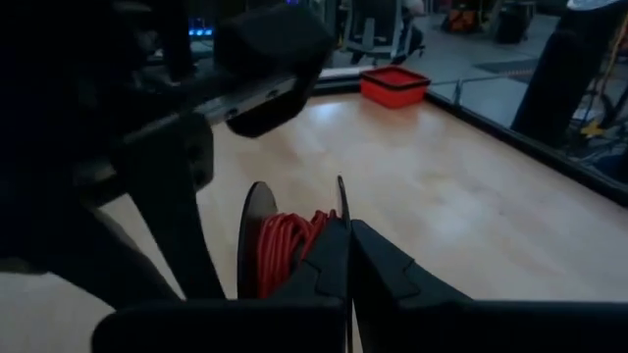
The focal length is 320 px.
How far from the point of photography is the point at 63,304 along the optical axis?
258 mm

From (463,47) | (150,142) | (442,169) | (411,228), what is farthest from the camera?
(463,47)

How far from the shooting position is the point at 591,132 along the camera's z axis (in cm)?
224.3

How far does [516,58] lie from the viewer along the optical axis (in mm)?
4468

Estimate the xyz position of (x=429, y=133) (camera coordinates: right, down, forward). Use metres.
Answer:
(0.195, -0.079, 0.558)

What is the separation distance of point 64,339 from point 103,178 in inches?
8.31

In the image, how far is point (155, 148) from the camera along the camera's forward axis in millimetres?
91

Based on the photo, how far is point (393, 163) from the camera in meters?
0.468

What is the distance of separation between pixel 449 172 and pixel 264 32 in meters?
0.406

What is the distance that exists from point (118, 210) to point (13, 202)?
319 millimetres

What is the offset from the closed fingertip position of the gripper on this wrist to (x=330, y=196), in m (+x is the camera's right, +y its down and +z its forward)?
(0.005, 0.003, 0.284)

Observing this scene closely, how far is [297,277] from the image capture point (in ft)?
0.215

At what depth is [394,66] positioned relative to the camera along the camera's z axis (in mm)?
722

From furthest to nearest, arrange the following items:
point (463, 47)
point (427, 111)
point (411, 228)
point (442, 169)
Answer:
point (463, 47) → point (427, 111) → point (442, 169) → point (411, 228)

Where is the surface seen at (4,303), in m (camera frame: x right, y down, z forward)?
(-0.254, 0.101, 0.257)

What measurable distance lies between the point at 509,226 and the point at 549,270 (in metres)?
0.062

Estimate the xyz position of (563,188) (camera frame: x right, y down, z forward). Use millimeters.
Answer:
(332, 13, 427)

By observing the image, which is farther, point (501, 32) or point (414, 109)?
point (501, 32)

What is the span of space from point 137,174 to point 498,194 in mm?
430

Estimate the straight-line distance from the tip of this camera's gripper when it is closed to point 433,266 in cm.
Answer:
23.0

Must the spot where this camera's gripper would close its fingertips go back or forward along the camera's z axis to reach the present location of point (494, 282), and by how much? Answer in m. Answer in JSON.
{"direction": "forward", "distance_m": 0.182}

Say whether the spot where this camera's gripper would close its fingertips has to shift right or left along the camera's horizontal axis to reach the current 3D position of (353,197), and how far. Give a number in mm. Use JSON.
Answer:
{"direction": "right", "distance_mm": 34}

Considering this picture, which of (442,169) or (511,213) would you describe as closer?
(511,213)

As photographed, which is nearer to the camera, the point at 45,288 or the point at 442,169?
the point at 45,288

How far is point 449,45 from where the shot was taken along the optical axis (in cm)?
483.8

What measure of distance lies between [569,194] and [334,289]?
0.483 meters

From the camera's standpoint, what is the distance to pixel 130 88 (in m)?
0.098
